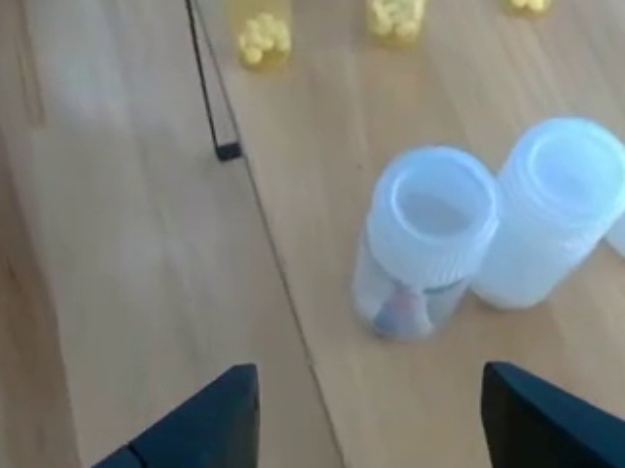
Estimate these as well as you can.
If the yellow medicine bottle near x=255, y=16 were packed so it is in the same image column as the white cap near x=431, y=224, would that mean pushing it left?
no
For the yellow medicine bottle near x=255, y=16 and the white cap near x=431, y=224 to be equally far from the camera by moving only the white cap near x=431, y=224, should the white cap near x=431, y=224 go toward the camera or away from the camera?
away from the camera
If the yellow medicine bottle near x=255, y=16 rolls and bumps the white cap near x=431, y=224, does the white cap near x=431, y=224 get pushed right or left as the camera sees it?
right
